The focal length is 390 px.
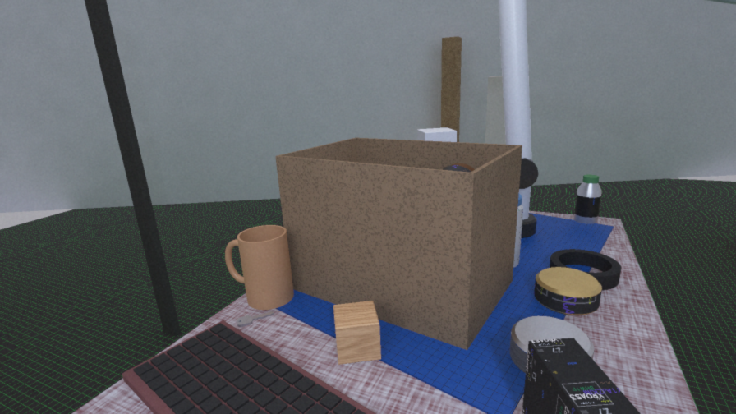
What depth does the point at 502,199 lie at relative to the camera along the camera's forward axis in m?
0.51

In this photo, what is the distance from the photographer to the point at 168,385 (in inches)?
16.55

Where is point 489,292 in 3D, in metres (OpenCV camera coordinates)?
(0.163, 0.115, 0.522)

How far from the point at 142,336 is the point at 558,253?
2003mm

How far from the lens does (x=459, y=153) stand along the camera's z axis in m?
0.61

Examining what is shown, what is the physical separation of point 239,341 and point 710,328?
2202mm

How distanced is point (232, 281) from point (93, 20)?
1.53 meters

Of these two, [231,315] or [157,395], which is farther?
[231,315]

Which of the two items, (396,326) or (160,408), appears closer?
(160,408)

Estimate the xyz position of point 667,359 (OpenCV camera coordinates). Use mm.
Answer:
(344, 175, 447)

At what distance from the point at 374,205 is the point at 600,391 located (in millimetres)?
296

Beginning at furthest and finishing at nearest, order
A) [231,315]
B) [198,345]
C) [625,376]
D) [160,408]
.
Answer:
[231,315] → [198,345] → [625,376] → [160,408]

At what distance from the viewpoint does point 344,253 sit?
547 millimetres

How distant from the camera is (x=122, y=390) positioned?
17.33 inches

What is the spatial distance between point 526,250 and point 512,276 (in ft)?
0.45

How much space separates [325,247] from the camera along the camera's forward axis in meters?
0.57

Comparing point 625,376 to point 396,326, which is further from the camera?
point 396,326

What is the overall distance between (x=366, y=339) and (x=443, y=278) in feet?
0.38

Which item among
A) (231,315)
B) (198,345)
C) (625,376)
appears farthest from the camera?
(231,315)

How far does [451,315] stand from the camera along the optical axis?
1.552 feet

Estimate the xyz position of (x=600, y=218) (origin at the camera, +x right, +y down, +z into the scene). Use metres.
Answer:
(0.531, 0.027, 0.886)

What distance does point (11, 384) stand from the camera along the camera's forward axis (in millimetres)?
1649

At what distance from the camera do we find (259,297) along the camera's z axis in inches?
22.67
